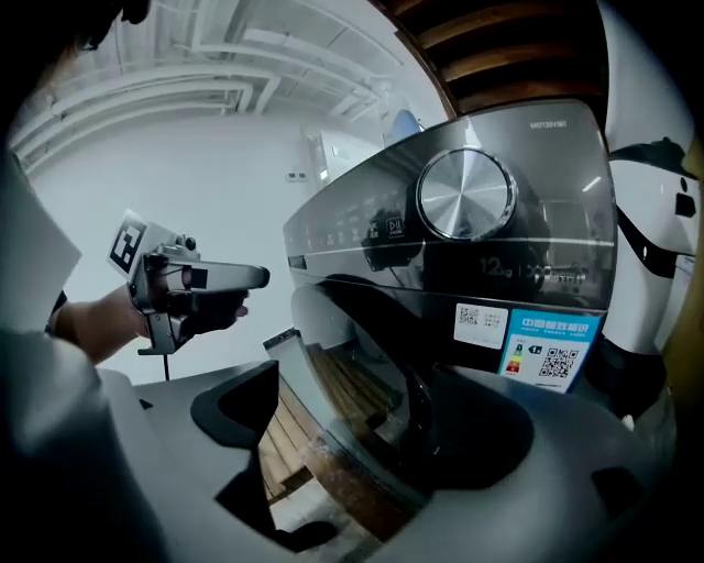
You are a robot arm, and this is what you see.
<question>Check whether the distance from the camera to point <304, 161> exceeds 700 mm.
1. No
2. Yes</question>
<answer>2</answer>
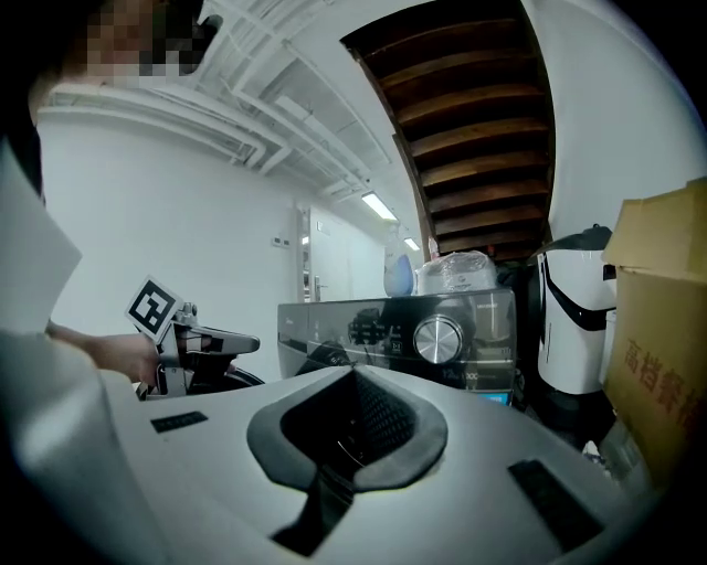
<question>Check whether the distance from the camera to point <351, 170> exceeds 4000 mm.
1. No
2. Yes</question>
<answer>1</answer>
